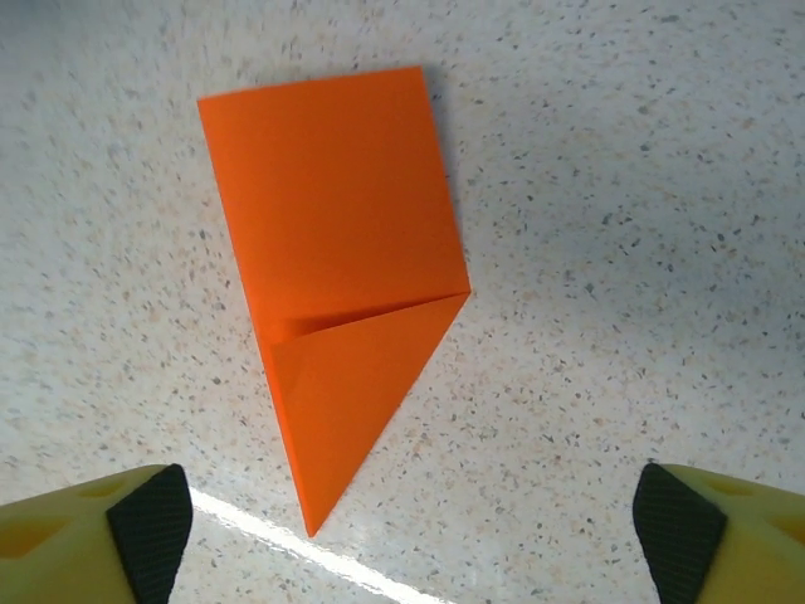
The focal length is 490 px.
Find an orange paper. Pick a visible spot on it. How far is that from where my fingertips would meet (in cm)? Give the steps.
Where the fingertips would meet: at (411, 490), depth ≈ 9.3 cm
Orange paper: at (328, 166), depth ≈ 21.6 cm
Forward = object depth − fingertip depth = 21.6 − 9.3 = 12.3 cm
Right of the fingertips ≈ -3.4 cm
Down from the fingertips ≈ -9.6 cm
Distance = √(forward² + right² + down²) = √(12.3² + (-3.4)² + (-9.6)²) = 16.0 cm
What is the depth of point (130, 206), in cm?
25.9
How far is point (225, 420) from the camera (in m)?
0.240
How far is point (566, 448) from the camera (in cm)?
21.4
